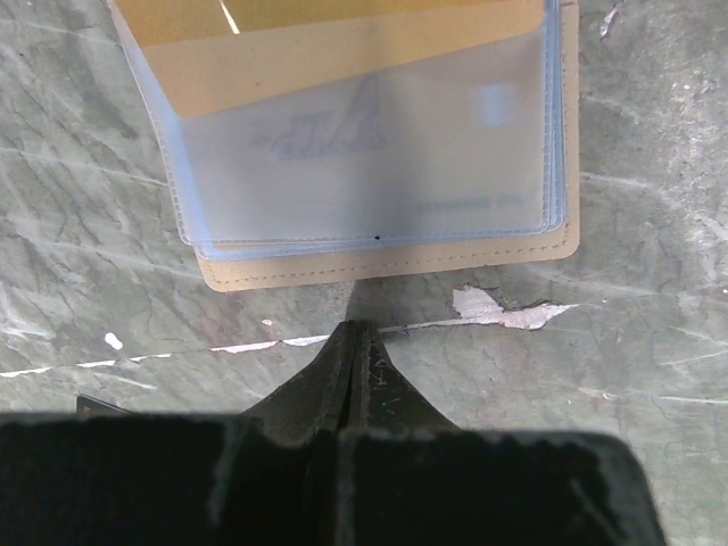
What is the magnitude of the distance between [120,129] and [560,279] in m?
0.13

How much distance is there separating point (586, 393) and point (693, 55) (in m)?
0.10

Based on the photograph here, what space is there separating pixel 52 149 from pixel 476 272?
0.12 m

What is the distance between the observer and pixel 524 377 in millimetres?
148

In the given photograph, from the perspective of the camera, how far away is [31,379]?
0.20 metres

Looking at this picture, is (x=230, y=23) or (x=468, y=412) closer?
(x=230, y=23)

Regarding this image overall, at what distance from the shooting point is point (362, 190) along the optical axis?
0.388 ft

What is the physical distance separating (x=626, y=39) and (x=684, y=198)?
40mm

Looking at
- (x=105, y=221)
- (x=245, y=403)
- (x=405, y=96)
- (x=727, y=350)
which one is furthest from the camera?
(x=245, y=403)

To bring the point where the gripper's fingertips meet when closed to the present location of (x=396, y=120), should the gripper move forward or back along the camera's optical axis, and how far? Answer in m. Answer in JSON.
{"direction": "back", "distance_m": 0.040}

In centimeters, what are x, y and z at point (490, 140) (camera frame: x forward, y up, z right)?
(10.9, 3.0, 2.9)

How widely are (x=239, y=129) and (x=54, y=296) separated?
0.10 m

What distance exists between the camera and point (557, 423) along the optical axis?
15.5 centimetres

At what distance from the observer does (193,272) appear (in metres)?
0.15

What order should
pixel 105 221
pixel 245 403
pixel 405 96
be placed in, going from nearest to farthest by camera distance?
pixel 405 96, pixel 105 221, pixel 245 403

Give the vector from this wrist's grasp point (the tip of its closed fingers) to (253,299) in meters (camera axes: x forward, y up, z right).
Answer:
(0.005, 0.010, -0.034)

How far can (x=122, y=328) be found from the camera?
0.17 metres

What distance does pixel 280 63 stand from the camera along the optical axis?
108 mm

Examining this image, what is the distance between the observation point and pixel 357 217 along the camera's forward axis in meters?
0.12

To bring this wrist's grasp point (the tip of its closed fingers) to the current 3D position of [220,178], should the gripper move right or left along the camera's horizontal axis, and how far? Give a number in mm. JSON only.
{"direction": "left", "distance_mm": 35}

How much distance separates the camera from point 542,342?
14.2 centimetres

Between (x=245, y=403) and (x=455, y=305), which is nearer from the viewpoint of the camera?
(x=455, y=305)

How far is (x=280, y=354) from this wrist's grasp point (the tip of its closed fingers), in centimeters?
3.1

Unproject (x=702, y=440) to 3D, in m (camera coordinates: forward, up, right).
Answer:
(0.147, -0.052, 0.105)

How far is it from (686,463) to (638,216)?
0.295 feet

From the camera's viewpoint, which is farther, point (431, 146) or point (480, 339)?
point (480, 339)

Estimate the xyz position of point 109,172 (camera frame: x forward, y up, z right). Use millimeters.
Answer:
(143, 29, -73)
